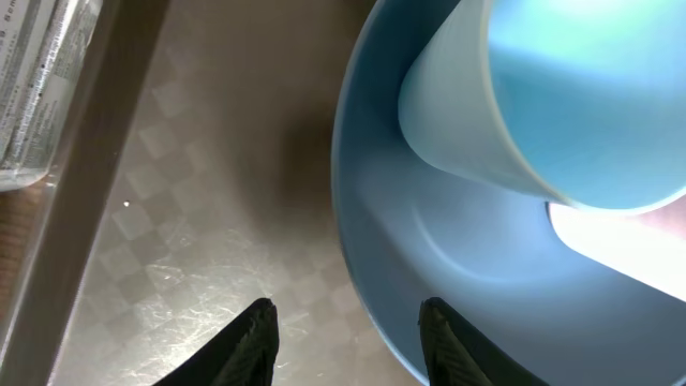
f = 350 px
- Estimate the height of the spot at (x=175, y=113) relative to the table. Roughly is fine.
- ~0 cm
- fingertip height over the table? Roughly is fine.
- ~7 cm
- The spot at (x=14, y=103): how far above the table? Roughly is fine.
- ~3 cm
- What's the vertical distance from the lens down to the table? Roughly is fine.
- ~16 cm
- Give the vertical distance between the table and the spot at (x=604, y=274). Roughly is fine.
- ~2 cm
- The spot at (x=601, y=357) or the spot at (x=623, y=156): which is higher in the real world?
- the spot at (x=623, y=156)
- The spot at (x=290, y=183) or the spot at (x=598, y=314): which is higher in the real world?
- the spot at (x=598, y=314)
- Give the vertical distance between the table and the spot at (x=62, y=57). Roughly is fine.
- ~2 cm
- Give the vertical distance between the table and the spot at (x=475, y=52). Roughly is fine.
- ~8 cm
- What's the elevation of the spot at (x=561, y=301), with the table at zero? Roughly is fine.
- ~2 cm
